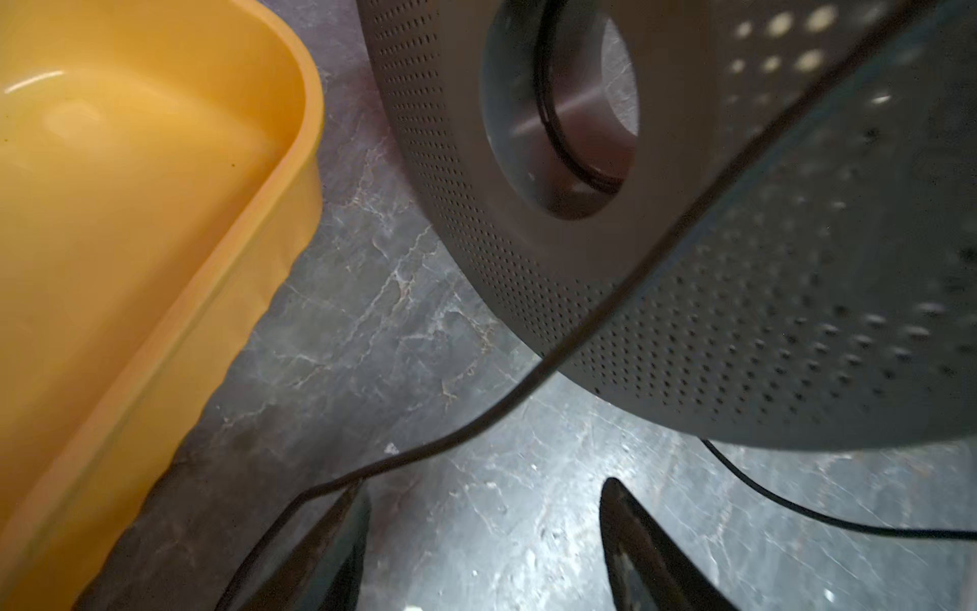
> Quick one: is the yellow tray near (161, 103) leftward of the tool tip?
yes
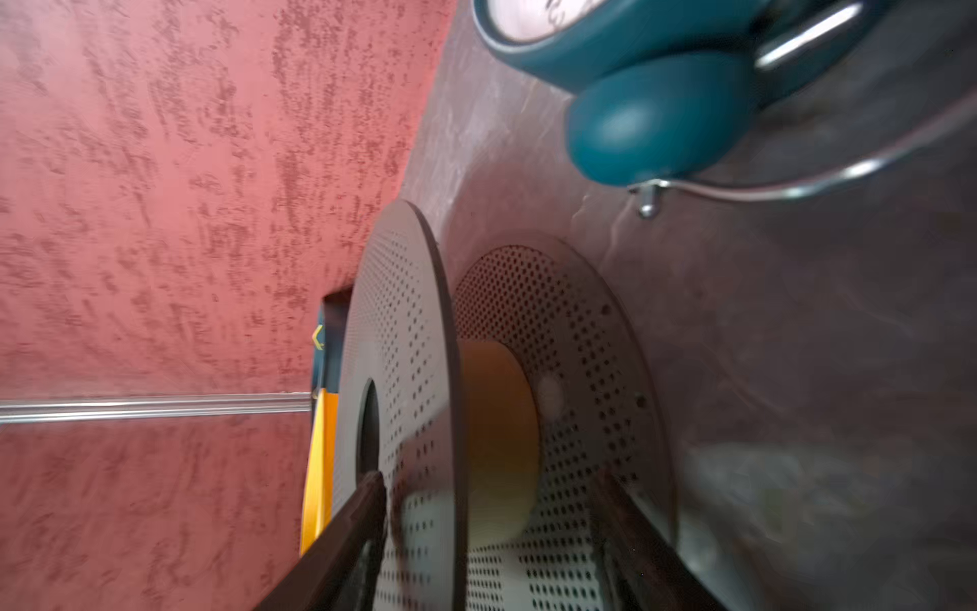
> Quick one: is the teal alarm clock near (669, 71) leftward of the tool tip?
no
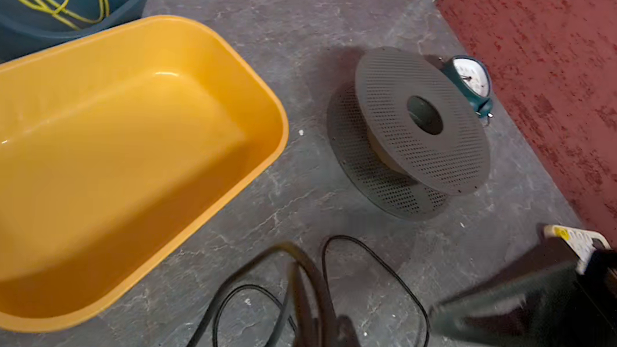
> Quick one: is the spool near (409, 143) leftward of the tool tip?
no
